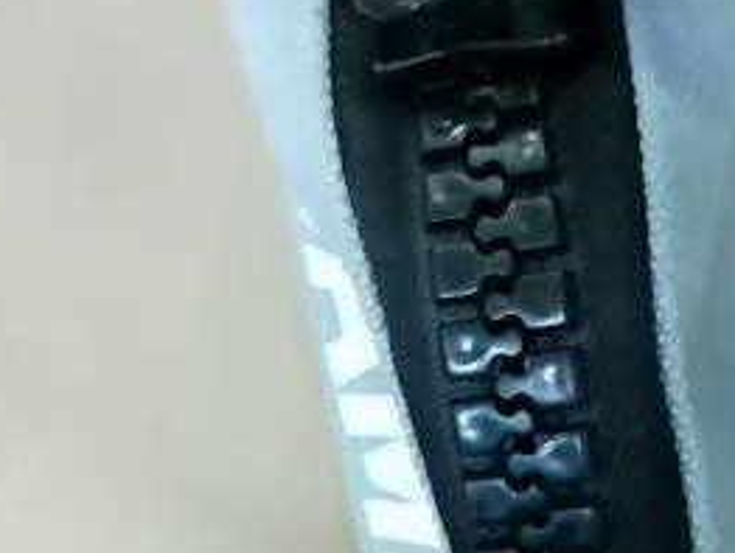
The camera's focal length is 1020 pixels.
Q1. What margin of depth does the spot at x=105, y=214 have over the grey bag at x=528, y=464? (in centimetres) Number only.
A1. 10.5

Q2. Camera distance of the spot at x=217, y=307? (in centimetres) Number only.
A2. 21.0

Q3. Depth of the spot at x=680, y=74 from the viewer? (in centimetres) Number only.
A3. 10.5

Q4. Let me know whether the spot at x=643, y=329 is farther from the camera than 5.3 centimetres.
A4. yes

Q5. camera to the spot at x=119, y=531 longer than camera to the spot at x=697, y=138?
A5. yes

